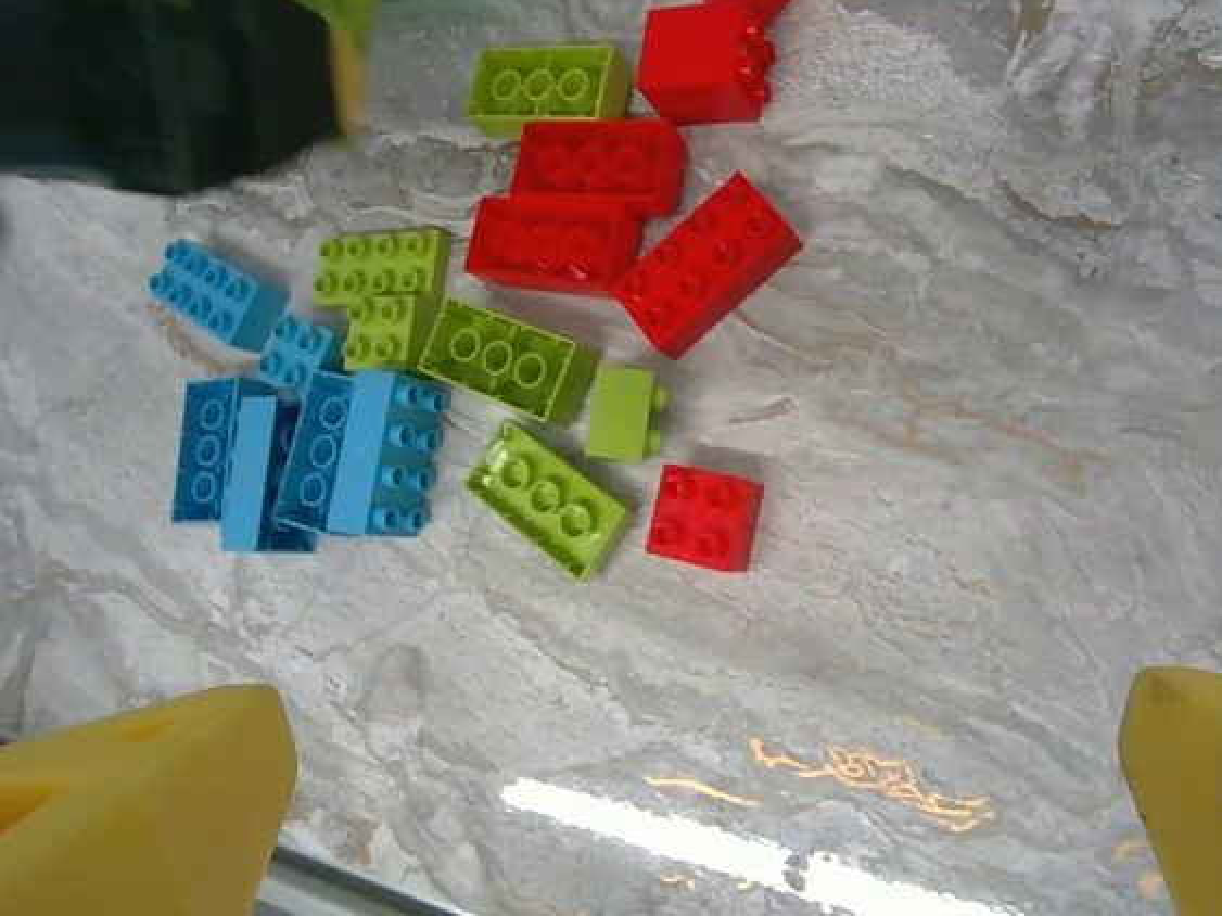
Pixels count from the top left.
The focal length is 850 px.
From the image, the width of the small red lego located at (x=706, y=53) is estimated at 5.0 cm.
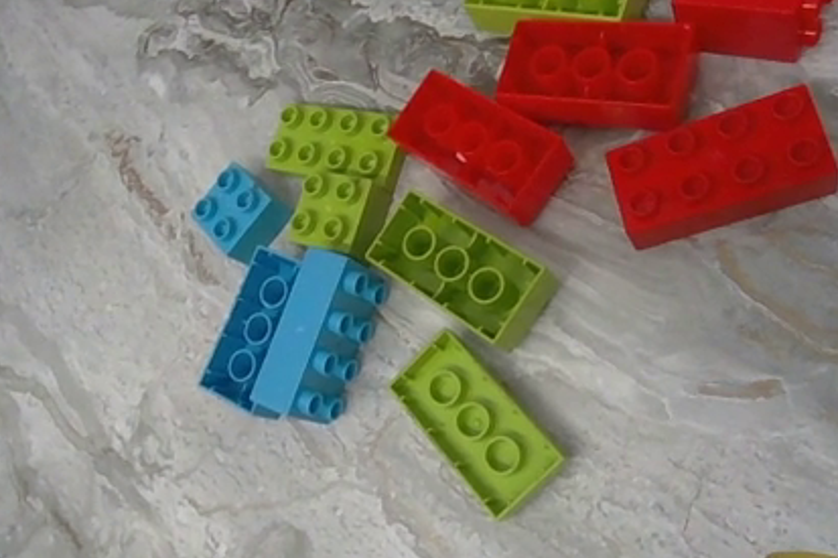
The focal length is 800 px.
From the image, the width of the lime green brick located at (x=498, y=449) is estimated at 3.1 cm.
